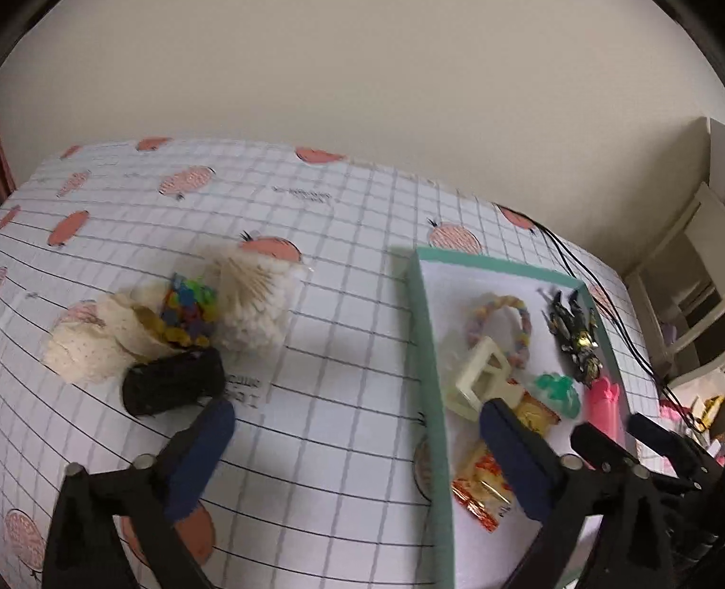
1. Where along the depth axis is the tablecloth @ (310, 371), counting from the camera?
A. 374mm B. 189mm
B
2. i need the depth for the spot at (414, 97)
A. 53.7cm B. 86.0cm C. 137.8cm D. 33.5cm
D
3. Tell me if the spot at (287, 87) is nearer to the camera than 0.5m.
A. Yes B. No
A
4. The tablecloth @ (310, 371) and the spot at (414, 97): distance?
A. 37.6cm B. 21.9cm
A
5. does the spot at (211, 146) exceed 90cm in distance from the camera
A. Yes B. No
B
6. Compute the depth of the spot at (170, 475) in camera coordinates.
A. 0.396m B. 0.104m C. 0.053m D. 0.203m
C
